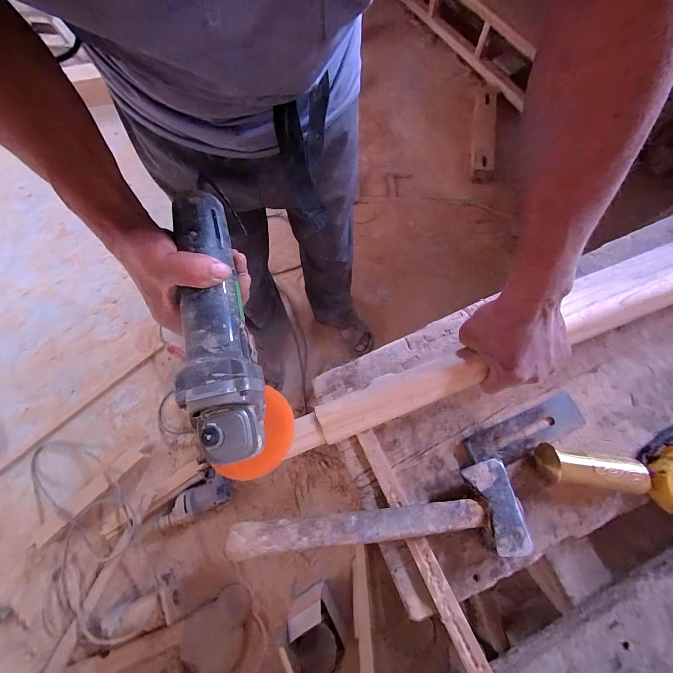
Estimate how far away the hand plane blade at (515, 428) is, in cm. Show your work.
Edge pixels: (470, 459), (577, 407)
Physical size ≈ 15.2 cm
Size in pixels = sqrt((577 - 470)^2 + (459 - 407)^2) = 119 px
Focal length ≈ 300 px
Distance = focal length * physical size / size in pixels = 300 * 15.2 / 119 = 38.3 cm
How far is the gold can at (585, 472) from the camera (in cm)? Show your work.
Edge pixels: (534, 460), (651, 484)
Physical size ≈ 13.8 cm
Size in pixels = sqrt((651 - 534)^2 + (484 - 460)^2) = 119 px
Distance = focal length * physical size / size in pixels = 300 * 13.8 / 119 = 34.8 cm
